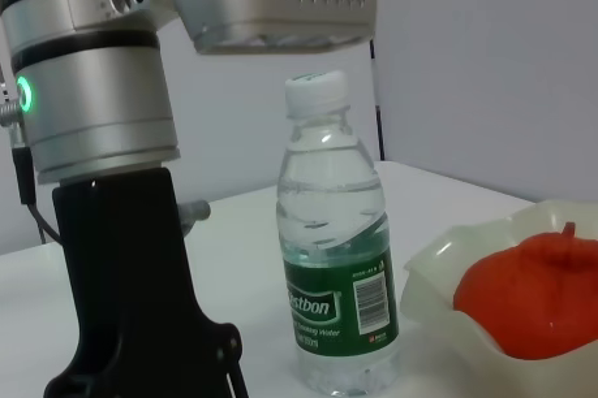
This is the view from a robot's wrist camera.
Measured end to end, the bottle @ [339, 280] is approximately 17.8 cm.
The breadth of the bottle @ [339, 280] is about 5.8 cm.
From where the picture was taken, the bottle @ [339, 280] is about 41.4 cm away.
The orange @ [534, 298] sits 42.2 cm from the camera.
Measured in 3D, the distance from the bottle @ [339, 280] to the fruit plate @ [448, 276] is 11.0 cm.
